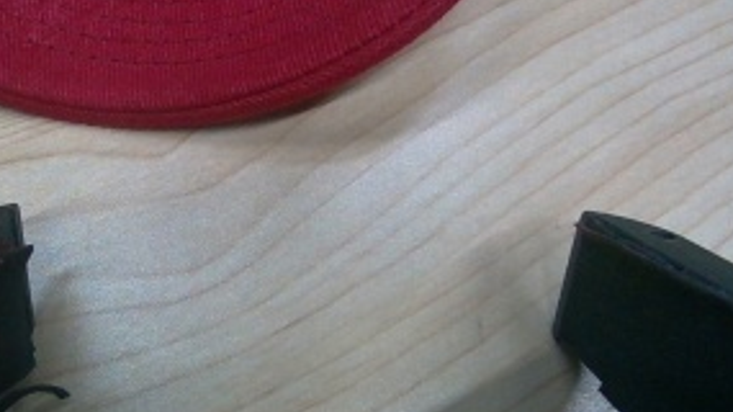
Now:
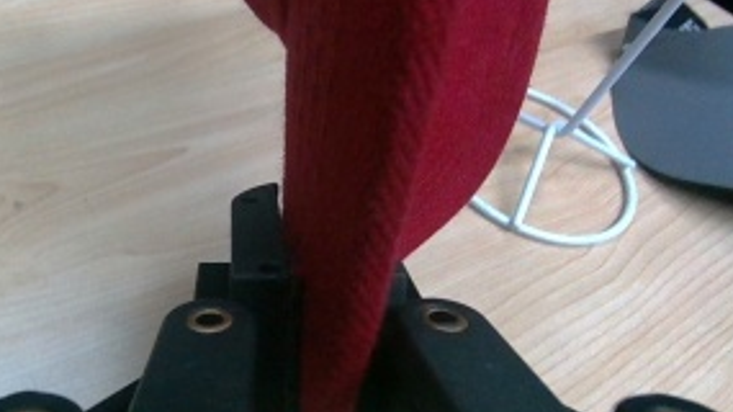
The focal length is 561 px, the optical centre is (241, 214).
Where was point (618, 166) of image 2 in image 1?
out of view
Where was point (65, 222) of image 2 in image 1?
out of view
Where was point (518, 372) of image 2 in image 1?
on the gripper
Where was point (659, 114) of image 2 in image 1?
out of view
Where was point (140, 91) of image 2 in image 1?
out of view
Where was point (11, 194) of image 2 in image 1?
out of view
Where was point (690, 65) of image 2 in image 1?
out of view
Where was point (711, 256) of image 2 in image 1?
out of view
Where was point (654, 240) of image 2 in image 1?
out of view
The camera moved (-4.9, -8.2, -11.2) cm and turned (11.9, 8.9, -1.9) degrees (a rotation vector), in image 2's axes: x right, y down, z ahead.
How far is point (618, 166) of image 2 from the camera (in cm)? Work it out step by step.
Match in image 1: out of view, so can't triangulate
Estimated depth ≈ 36.0 cm
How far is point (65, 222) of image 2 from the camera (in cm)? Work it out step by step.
Match in image 1: out of view, so can't triangulate
Estimated depth ≈ 26.6 cm
